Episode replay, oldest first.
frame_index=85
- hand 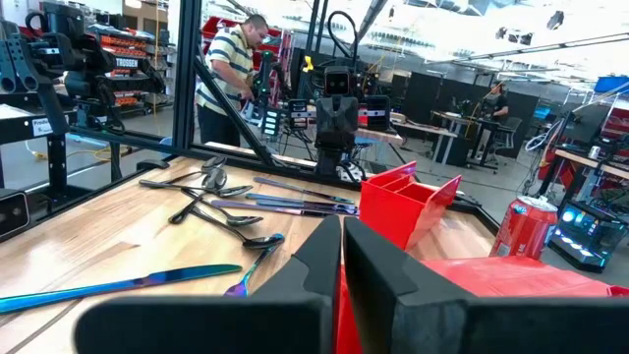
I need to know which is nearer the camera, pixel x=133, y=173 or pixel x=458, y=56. pixel x=133, y=173
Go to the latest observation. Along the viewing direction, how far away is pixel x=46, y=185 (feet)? 6.9
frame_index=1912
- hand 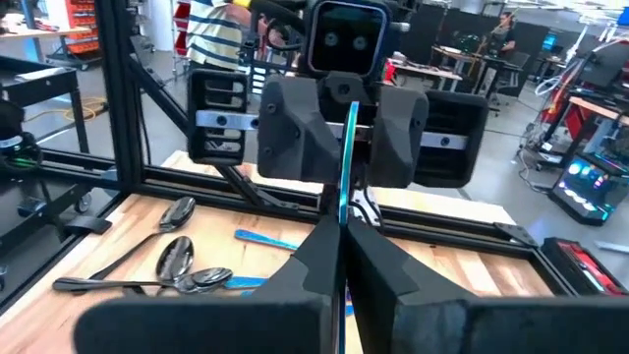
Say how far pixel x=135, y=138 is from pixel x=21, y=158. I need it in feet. 0.8
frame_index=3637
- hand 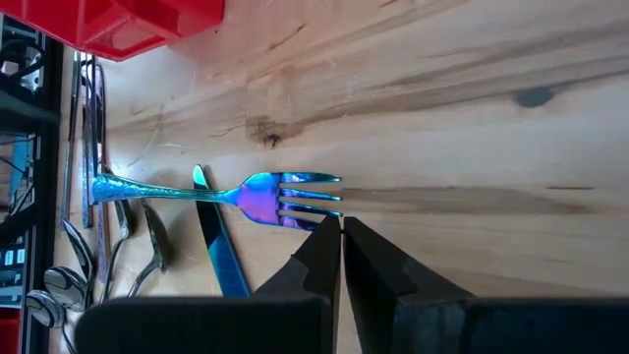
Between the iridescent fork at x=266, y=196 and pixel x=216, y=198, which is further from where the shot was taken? pixel x=216, y=198
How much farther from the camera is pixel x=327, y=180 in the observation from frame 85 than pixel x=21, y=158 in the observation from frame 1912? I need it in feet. 0.7
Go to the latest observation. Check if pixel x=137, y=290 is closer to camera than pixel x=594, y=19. No.
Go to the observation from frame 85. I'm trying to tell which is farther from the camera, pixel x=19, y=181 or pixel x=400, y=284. pixel x=19, y=181
